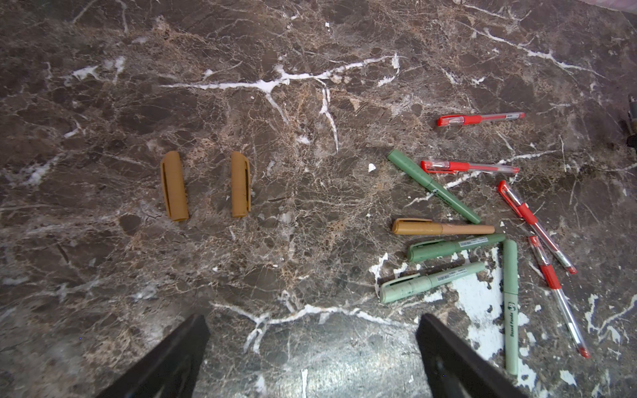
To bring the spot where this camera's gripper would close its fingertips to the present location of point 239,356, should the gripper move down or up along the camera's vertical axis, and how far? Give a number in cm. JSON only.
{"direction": "down", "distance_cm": 7.7}

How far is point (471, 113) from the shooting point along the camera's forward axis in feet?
1.003

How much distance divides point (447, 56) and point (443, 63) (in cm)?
1.4

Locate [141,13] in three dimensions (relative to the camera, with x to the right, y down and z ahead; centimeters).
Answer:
(-16.9, -17.4, 22.3)

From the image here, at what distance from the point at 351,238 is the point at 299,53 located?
206 millimetres

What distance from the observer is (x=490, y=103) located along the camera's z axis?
12.53 inches

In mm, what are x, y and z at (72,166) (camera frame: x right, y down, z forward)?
(-201, -26, 189)

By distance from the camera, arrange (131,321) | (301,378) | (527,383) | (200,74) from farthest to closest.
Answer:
(527,383) → (200,74) → (301,378) → (131,321)

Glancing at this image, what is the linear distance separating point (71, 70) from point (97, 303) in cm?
19.3

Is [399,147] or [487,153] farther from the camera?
[487,153]

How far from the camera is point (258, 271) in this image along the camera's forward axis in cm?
20.9

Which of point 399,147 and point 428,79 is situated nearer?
point 399,147

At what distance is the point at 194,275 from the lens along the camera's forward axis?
19.6cm

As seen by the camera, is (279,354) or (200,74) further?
(200,74)

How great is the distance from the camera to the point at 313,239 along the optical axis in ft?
0.742

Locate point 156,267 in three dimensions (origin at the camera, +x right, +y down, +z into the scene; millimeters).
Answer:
(-131, 55, 191)

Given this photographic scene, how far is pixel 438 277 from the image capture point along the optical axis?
240 millimetres

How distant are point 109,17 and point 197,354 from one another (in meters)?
0.297

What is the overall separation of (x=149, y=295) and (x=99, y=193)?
0.092 meters

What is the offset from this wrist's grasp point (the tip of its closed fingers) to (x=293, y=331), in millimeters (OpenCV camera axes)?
(-15, 65, 114)

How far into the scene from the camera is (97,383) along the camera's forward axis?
0.169 m

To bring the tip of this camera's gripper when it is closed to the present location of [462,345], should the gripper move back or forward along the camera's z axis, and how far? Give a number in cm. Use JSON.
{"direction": "back", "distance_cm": 2.2}

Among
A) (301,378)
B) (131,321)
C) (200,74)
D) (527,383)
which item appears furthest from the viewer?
(527,383)

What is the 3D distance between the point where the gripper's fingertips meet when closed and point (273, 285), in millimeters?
124

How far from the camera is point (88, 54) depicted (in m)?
0.206

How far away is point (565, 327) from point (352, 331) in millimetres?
293

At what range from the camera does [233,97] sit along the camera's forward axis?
23.1cm
